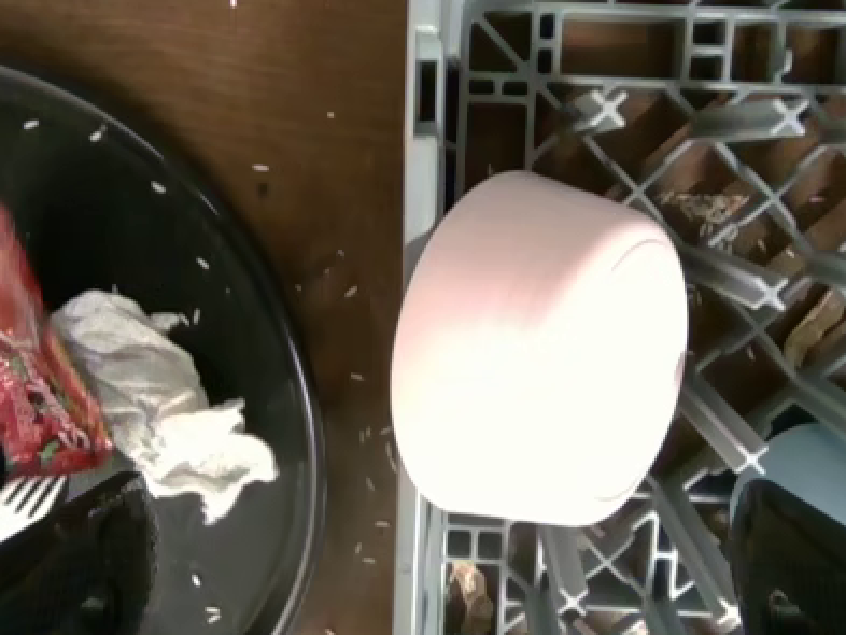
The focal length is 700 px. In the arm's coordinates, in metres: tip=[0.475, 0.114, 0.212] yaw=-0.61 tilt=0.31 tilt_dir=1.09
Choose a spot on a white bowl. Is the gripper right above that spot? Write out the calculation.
White bowl: pixel (541, 330)
Where the gripper would land: (450, 342)
Offset right in the image ≈ 0.024 m
Offset up in the image ≈ 0.004 m
Image right, in the arm's axes = (cos(yaw), sin(yaw)) = (cos(-0.61), sin(-0.61)) = (0.820, -0.573)
Image up, in the arm's axes = (-sin(yaw), cos(yaw)) = (0.573, 0.820)
Move = offset right × image right + offset up × image up = 0.024 × (0.820, -0.573) + 0.004 × (0.573, 0.820) = (0.022, -0.010) m
New position = tip + move = (0.475, 0.114) + (0.022, -0.010) = (0.497, 0.104) m
Length of the move = √(0.022² + (-0.010)²) = 0.024 m
Lined up (within 0.02 m)? 0.024 ≥ 0.02, so no
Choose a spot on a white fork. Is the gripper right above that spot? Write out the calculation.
White fork: pixel (31, 494)
Where the gripper would land: (450, 342)
Offset right in the image ≈ -0.199 m
Offset up in the image ≈ -0.105 m
Image right, in the arm's axes = (cos(yaw), sin(yaw)) = (cos(-0.61), sin(-0.61)) = (0.820, -0.573)
Image up, in the arm's axes = (-sin(yaw), cos(yaw)) = (0.573, 0.820)
Move = offset right × image right + offset up × image up = -0.199 × (0.820, -0.573) + (-0.105) × (0.573, 0.820) = (-0.223, 0.028) m
New position = tip + move = (0.475, 0.114) + (-0.223, 0.028) = (0.252, 0.142) m
Length of the move = √((-0.223)² + 0.028²) = 0.225 m
Lined up (within 0.02 m)? 0.225 ≥ 0.02, so no
